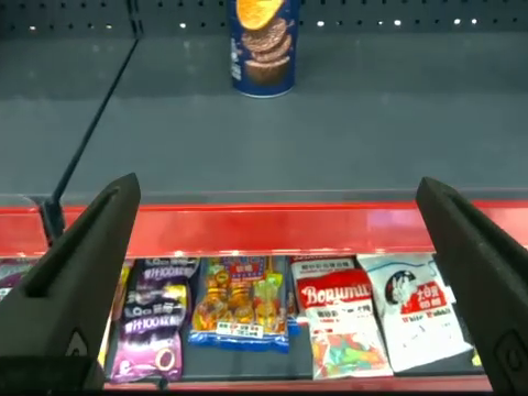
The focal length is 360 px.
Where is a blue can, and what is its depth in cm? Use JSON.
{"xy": [263, 50], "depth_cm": 31.6}
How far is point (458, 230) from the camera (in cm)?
10.2
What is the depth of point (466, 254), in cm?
9.7
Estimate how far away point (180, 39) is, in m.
0.45
